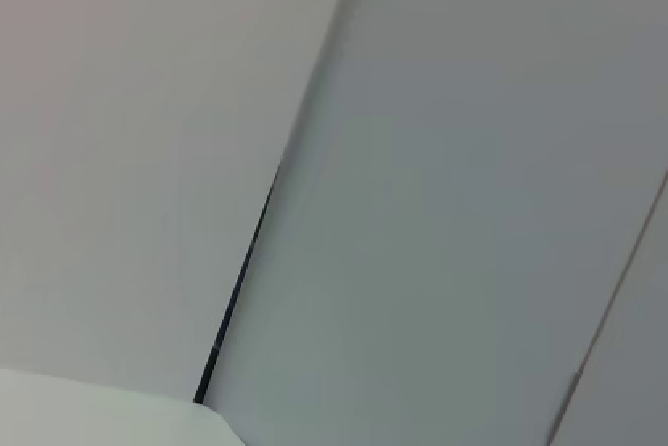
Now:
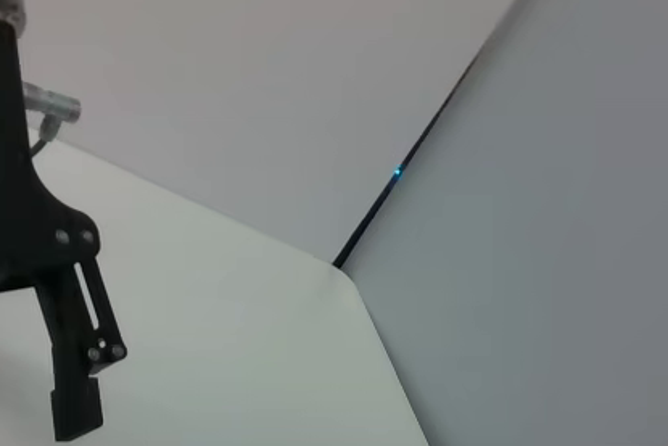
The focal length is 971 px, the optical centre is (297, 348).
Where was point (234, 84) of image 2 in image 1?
[55, 254]
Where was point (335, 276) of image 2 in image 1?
[197, 410]
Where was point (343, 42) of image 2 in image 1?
[149, 195]
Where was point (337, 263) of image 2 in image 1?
[197, 399]
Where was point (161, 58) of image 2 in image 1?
out of view
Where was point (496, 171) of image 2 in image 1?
[316, 275]
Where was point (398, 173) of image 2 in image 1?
[231, 303]
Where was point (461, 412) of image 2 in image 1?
out of view
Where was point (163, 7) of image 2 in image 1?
out of view
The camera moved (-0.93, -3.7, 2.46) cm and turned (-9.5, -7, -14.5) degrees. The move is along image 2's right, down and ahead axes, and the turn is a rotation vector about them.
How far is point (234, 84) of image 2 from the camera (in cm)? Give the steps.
In image 1: (55, 254)
Lens distortion: small
Without the rotation = (55, 254) rotated by (9.5, 7, 14.5) degrees = (223, 48)
Disparity in y = 48 - 84 = -36 px
Pixels from centre = 48 - 348 = -300 px
Depth = (focal length * move down - pixels from centre * move ahead) / disparity = (971 * (-3.7) - (-300) * 2.46) / (-36) = (-3592.7 - (-738)) / (-36) = -2854.7 / (-36) = 79.3 cm
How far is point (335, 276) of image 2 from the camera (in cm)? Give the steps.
In image 1: (197, 410)
Lens distortion: small
Without the rotation = (197, 410) rotated by (9.5, 7, 14.5) degrees = (323, 238)
Disparity in y = 238 - 276 = -38 px
Pixels from centre = 238 - 348 = -110 px
Depth = (focal length * move down - pixels from centre * move ahead) / disparity = (971 * (-3.7) - (-110) * 2.46) / (-38) = (-3592.7 - (-270.6)) / (-38) = -3322.1 / (-38) = 87.4 cm
